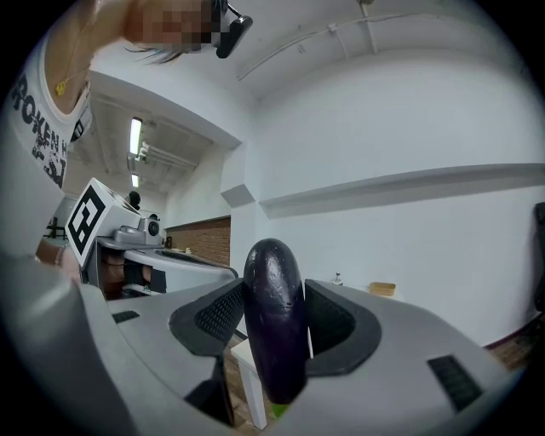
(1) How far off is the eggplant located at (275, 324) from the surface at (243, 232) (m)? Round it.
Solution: It's about 1.32 m.
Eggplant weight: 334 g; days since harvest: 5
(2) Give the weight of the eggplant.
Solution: 334 g
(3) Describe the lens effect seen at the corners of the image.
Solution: The corners are dark and the view is curved, as with a fisheye lens.
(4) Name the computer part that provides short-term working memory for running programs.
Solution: RAM
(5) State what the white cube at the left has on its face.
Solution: The white cube has a black-and-white square marker on its face.
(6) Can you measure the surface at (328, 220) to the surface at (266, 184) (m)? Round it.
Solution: My estimate is 0.69 m.
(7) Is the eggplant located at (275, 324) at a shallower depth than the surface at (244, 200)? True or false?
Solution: True.
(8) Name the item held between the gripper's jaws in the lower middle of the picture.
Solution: An eggplant
